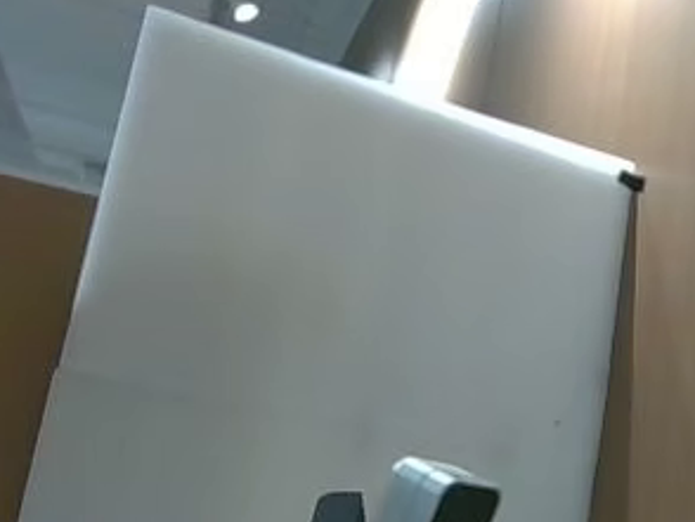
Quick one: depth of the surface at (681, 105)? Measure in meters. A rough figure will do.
0.92 m.
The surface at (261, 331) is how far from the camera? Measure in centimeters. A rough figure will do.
84 cm.
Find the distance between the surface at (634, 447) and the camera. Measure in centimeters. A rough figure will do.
86 cm.
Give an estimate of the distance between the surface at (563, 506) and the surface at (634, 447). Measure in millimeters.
93 mm.
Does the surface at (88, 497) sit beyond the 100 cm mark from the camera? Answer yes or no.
No.
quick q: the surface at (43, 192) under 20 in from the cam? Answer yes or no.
No.
